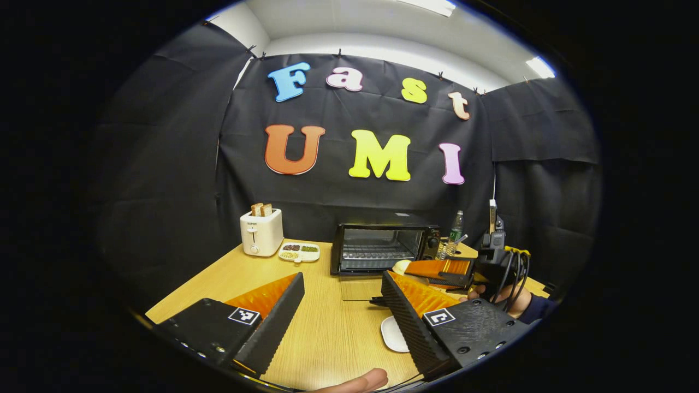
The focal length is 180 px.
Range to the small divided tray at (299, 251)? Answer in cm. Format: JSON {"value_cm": 58.1}
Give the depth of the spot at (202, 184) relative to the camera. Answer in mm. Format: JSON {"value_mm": 596}
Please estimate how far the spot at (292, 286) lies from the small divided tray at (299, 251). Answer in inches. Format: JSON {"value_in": 19.9}
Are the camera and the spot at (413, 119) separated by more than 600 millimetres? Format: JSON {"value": true}
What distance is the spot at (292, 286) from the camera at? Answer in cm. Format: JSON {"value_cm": 11.2}
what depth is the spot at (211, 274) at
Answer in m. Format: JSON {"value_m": 0.333}
